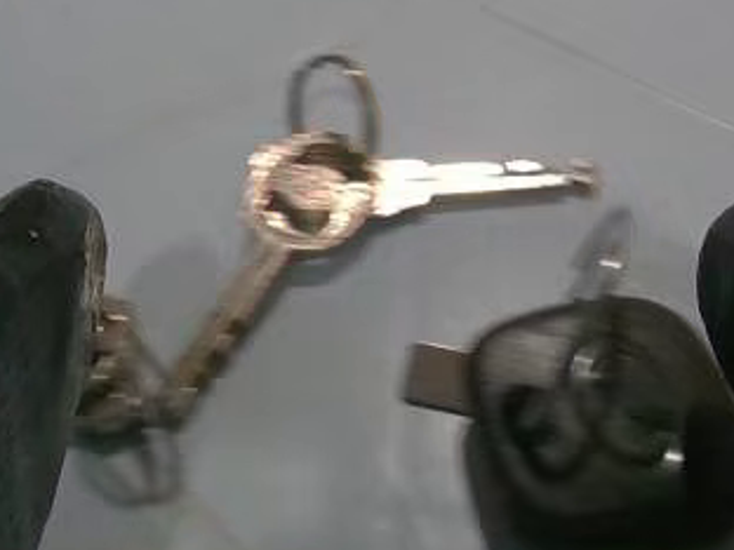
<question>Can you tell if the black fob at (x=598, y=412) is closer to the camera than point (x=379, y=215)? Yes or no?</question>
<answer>Yes.</answer>
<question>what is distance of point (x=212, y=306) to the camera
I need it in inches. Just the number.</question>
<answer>5</answer>
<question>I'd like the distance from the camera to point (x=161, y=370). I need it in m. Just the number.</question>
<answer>0.13</answer>
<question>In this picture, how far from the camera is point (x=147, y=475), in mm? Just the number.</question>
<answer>121</answer>
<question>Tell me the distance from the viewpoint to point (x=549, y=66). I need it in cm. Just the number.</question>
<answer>17</answer>
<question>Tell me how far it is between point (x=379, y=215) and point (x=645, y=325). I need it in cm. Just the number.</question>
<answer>5</answer>
